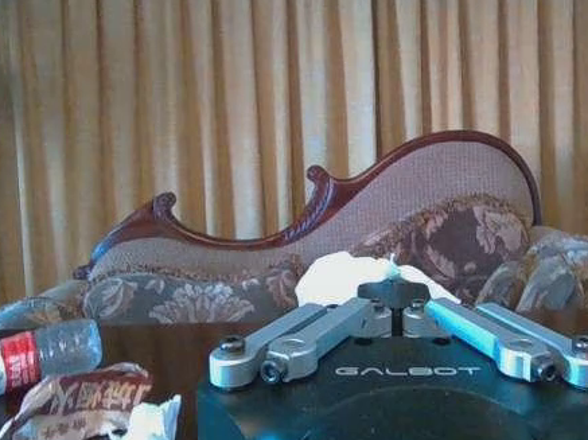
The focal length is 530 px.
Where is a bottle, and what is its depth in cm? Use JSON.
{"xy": [3, 365], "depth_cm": 53.9}
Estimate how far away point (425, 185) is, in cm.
186.7
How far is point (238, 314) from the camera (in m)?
1.637
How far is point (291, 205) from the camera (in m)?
2.457
